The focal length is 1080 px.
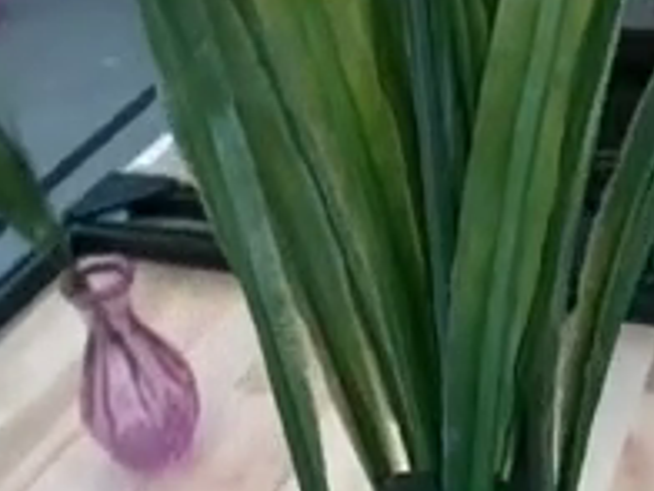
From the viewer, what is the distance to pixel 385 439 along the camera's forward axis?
0.11m

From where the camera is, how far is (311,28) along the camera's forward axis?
103 millimetres

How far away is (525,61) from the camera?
0.328 ft

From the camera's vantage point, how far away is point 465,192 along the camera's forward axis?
0.10 metres

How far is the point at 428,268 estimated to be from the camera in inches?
4.20

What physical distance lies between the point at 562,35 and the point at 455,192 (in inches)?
0.68

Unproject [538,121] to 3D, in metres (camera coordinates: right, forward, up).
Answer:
(0.020, 0.100, 0.011)

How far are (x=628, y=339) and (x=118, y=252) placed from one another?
0.35m

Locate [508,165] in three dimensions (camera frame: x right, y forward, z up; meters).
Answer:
(0.017, 0.101, 0.007)

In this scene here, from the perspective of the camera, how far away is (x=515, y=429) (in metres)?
0.10

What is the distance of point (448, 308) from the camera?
10.3 cm

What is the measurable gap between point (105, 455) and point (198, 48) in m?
0.50

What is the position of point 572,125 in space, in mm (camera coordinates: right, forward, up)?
(23, 100, 11)

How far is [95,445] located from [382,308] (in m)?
0.51

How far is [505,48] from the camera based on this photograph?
100 mm

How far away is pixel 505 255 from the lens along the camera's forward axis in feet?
0.33
